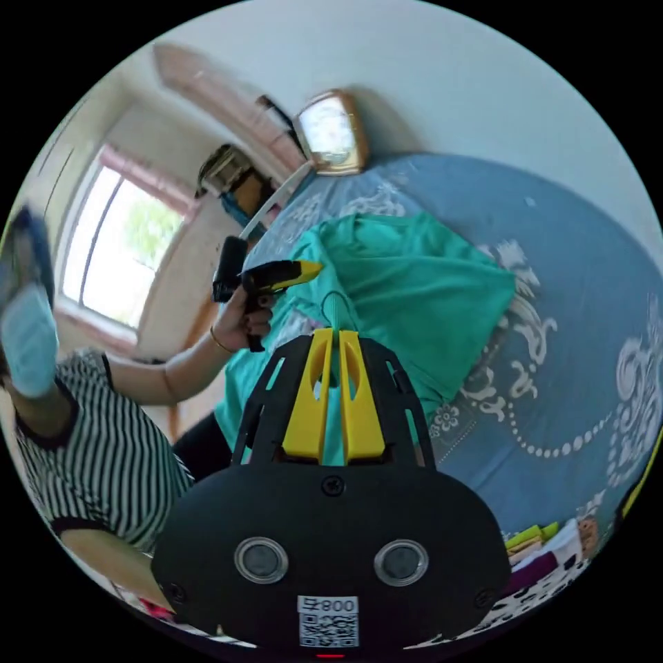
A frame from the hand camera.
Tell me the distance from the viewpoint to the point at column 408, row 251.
Around 35.2 cm
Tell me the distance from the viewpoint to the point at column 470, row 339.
Around 24.1 cm
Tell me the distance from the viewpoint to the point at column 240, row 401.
Around 52.1 cm
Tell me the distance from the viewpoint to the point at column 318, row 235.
Around 56.7 cm
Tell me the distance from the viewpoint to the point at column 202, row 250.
Around 262.2 cm
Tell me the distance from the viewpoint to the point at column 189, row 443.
Around 47.9 cm
